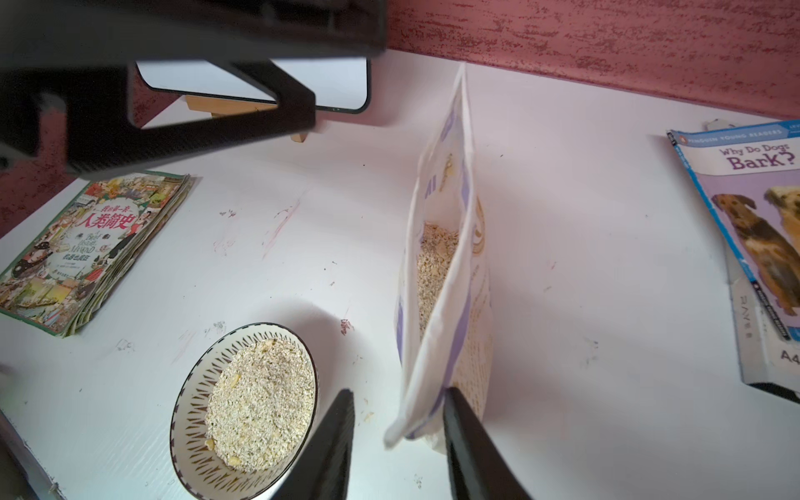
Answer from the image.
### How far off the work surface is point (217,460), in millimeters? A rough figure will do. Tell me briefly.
It's 35 mm up.

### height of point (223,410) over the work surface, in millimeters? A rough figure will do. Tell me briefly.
It's 45 mm up.

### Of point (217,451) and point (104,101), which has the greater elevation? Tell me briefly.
Point (104,101) is higher.

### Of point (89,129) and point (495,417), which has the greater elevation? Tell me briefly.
Point (89,129) is higher.

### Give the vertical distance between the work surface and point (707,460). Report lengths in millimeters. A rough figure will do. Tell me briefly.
Its height is 0 mm.

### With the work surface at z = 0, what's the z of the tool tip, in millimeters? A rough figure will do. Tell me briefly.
The drop is 178 mm.

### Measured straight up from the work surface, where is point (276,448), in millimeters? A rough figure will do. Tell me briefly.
It's 36 mm up.

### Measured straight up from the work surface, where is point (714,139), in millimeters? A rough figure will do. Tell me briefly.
Its height is 28 mm.

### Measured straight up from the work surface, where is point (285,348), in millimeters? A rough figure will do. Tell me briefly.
It's 47 mm up.

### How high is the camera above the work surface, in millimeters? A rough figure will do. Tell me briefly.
The camera is at 285 mm.

